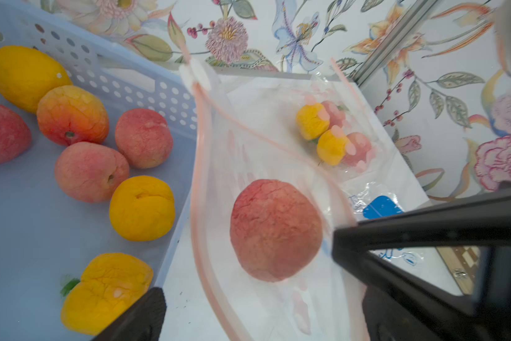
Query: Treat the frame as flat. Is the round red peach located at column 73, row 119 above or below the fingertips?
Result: Above.
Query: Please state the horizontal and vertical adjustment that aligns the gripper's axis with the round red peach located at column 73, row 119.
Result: 202 mm left and 44 mm up.
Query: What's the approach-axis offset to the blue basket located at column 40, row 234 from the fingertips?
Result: 100 mm.
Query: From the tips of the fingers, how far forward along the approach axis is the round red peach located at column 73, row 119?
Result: 161 mm.
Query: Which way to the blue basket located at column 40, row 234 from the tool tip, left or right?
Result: Left.
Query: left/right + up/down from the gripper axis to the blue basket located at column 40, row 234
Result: 224 mm left and 50 mm down.
